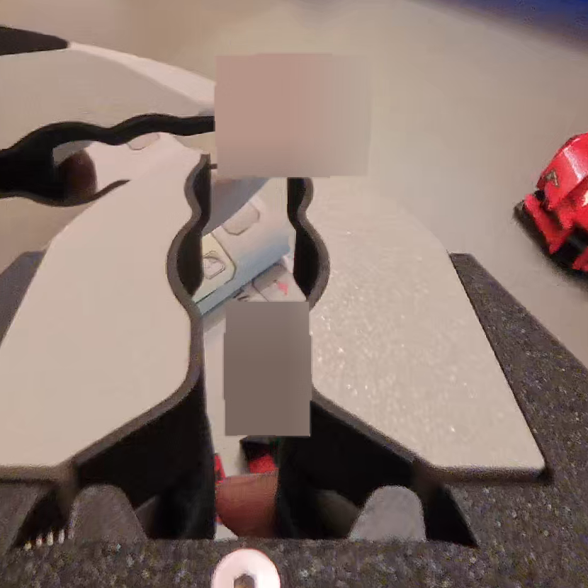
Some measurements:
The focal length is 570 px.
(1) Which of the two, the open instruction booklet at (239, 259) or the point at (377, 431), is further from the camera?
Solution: The open instruction booklet at (239, 259).
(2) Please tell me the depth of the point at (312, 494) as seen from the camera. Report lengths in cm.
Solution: 20.3 centimetres.
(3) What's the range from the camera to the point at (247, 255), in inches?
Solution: 9.5 inches.
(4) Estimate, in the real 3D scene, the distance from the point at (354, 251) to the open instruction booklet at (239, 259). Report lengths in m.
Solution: 0.148 metres.
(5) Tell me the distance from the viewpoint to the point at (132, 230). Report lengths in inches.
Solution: 3.8 inches.
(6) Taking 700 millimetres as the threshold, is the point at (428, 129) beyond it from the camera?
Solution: Nope.
